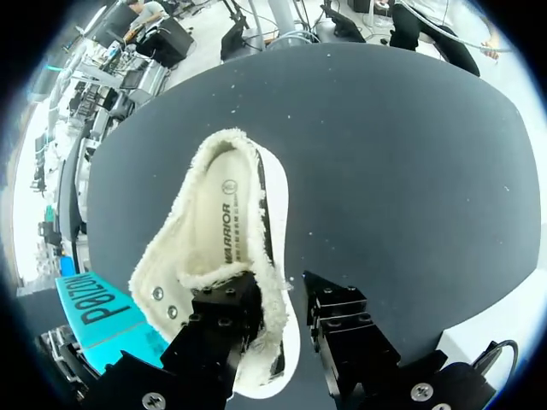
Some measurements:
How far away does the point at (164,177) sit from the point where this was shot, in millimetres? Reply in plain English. The point at (164,177) sits 199 millimetres from the camera.
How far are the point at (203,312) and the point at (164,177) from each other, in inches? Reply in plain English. The actual distance between the point at (203,312) and the point at (164,177) is close to 7.6 inches.
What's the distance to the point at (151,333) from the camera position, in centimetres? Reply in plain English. The range from the camera to the point at (151,333) is 17.1 centimetres.
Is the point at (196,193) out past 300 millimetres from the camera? nope
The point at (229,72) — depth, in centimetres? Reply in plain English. The camera is separated from the point at (229,72) by 18.4 centimetres.
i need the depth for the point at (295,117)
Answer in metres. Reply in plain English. Relative to the camera, the point at (295,117) sits at a depth of 0.160 metres.
